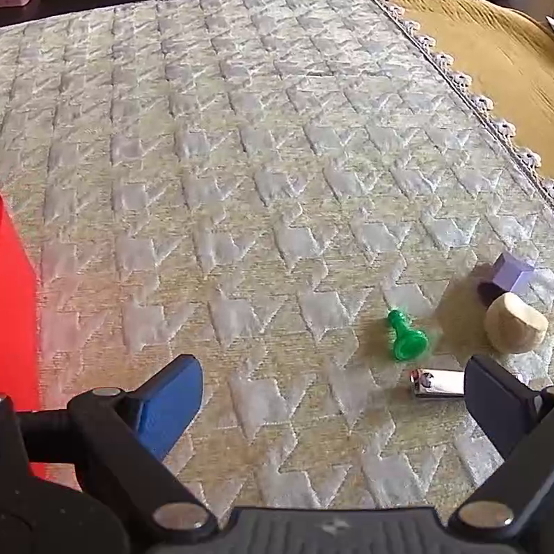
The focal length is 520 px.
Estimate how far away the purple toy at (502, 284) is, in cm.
27.8
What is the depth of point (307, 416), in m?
0.218
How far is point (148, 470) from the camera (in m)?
0.069
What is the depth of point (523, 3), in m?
1.662
